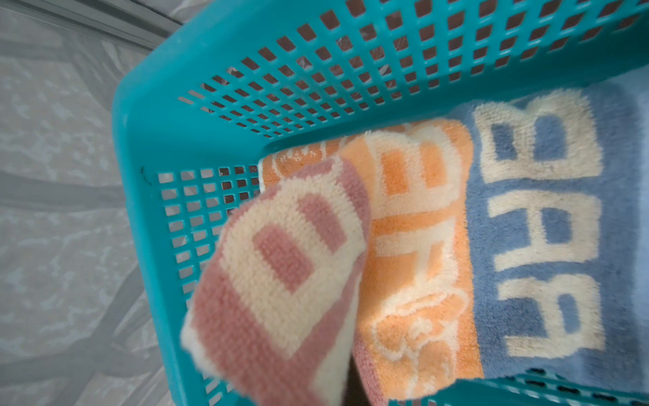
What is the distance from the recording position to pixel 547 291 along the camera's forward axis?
108 mm

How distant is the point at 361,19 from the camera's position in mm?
87

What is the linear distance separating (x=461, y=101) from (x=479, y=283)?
0.324ft

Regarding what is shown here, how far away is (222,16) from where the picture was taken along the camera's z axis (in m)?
0.088

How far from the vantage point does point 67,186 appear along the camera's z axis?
0.199 meters

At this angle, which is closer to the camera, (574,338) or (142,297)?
(574,338)

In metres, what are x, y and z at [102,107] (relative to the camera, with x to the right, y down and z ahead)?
(-0.216, -0.087, 0.223)

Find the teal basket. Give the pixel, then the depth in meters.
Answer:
(147, 141), 0.145 meters

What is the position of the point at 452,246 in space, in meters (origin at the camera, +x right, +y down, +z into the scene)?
(0.062, 0.020, 0.110)

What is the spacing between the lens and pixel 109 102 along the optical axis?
227 mm

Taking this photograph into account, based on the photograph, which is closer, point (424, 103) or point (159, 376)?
point (424, 103)

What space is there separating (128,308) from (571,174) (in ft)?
1.149

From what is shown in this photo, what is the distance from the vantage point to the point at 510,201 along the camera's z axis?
106 mm

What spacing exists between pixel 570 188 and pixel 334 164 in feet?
0.345

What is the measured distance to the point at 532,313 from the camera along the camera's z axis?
0.110 m

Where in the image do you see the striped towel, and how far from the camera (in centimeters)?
(526, 229), 10.7 centimeters

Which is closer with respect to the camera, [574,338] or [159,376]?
[574,338]

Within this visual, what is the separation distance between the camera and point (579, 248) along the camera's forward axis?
10.1cm

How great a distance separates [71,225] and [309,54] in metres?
0.249
